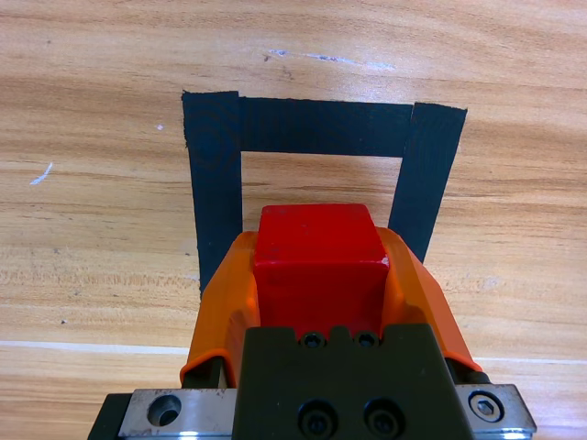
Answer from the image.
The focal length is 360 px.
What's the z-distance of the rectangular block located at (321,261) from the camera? 4.3 in.
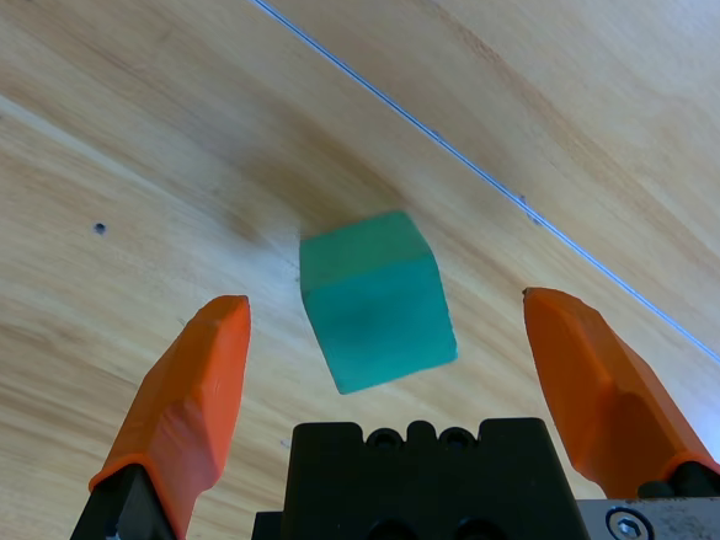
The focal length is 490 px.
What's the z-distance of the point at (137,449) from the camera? 3.2 in.
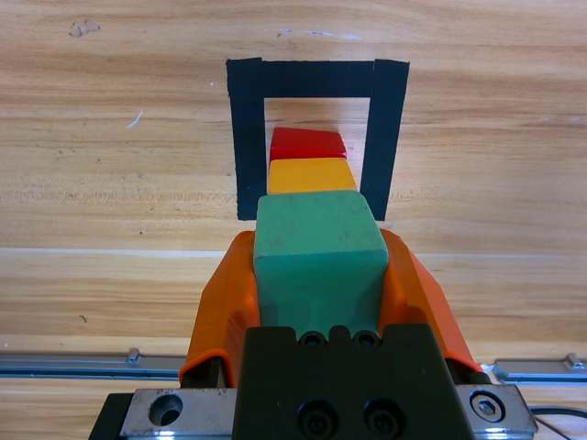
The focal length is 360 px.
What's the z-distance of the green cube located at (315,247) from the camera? 4.4 in.
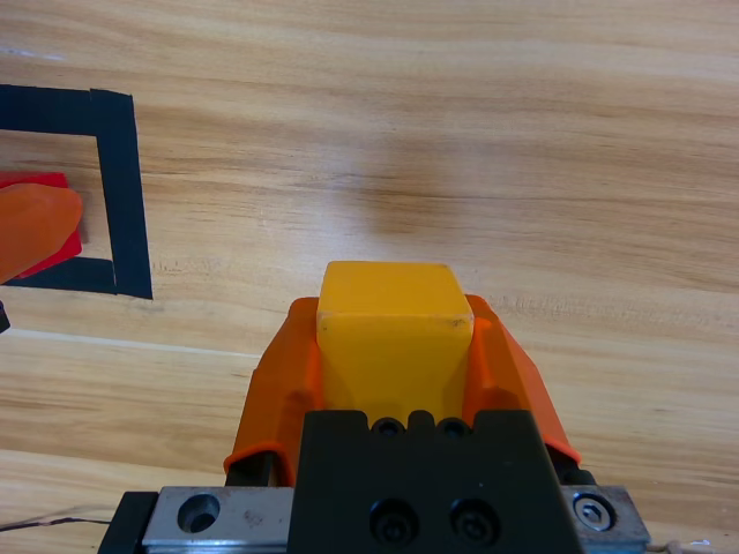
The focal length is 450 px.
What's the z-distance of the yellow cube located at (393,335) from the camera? 4.6 in.
